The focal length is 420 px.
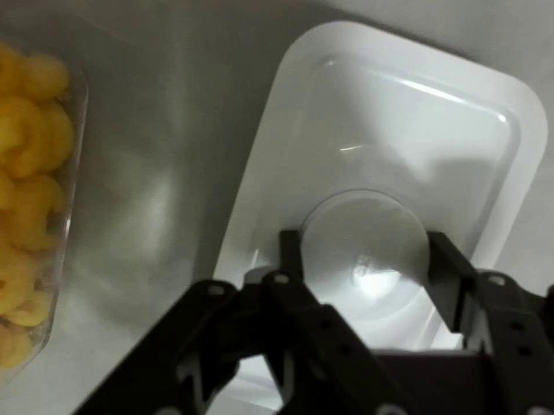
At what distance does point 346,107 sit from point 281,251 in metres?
0.063

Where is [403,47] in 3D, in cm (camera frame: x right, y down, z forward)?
(4.7, -6.0, 15.7)

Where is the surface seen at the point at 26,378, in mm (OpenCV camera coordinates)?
(-133, 91, 229)

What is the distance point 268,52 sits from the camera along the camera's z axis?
191mm

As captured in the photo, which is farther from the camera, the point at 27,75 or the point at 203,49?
the point at 203,49

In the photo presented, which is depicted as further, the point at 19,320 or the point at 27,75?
the point at 19,320

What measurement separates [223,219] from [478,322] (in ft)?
0.422

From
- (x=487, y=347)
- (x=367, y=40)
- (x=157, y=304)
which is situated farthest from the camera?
(x=157, y=304)

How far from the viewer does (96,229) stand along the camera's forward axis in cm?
21.1

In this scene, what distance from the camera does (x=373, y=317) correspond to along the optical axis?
0.557ft

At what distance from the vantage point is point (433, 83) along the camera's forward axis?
160 millimetres

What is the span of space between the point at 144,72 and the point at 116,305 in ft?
0.381

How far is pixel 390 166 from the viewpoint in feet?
0.565

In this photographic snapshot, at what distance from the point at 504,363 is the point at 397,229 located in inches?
3.24

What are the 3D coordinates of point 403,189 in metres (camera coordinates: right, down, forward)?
(0.053, -0.007, 0.175)

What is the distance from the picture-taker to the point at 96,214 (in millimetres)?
209

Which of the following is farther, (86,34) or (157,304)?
(157,304)

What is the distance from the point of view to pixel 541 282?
0.691 ft

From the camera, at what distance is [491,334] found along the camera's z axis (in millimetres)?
92

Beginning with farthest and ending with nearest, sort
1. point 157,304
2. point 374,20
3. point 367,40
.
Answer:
point 157,304 > point 374,20 > point 367,40

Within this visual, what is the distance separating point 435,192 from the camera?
17.5 centimetres

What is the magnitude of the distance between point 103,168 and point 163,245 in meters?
0.047

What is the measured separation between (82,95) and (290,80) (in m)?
0.100
